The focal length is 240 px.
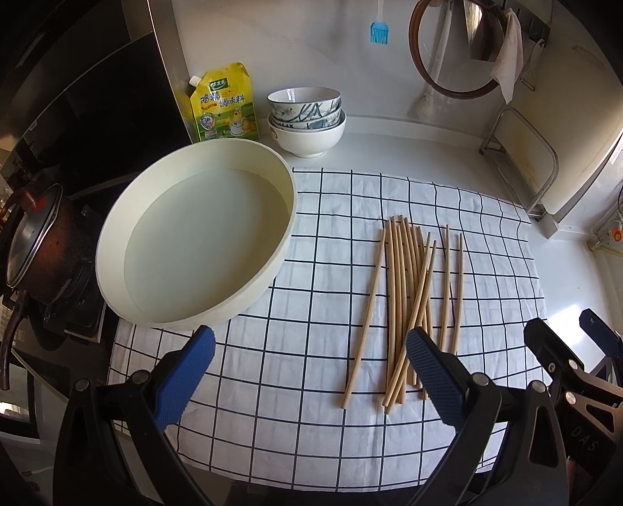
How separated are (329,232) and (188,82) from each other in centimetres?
40.3

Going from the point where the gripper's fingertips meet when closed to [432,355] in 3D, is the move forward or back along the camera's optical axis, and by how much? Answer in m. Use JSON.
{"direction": "back", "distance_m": 0.047}

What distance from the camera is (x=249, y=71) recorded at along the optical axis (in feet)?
1.084

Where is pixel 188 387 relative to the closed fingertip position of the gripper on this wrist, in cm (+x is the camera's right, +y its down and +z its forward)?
(-4.9, 1.6, -5.3)

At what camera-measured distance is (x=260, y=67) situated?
32.5 centimetres

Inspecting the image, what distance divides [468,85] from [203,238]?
577 millimetres

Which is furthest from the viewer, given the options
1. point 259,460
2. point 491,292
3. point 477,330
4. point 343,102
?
point 343,102

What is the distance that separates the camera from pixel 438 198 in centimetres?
34.2

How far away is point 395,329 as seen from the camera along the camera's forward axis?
26.0 centimetres

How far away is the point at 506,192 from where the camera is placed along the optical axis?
383 mm

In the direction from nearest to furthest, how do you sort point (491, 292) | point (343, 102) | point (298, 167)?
point (491, 292) → point (298, 167) → point (343, 102)

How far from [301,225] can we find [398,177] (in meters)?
0.178

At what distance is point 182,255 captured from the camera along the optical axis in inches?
11.26

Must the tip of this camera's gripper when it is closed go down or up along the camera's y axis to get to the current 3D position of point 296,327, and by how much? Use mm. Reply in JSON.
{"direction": "down", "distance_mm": 41}

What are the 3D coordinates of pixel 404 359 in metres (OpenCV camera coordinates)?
(0.104, 0.110, 0.236)

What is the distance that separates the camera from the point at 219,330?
0.867 feet

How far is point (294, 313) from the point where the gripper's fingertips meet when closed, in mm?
148

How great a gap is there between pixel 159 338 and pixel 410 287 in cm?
33.2

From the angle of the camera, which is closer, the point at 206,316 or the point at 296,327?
the point at 206,316

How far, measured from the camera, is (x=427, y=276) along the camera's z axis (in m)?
0.285

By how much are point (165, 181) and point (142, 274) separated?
0.166 metres

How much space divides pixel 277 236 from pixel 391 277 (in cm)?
15.3

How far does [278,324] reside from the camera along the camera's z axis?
268 millimetres

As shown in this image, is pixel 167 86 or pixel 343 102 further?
pixel 343 102

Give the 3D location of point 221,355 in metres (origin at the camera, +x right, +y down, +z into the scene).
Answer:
(-0.105, 0.110, 0.250)

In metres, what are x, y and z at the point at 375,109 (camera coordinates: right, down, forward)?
(0.133, -0.316, 0.412)

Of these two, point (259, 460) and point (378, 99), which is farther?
point (378, 99)
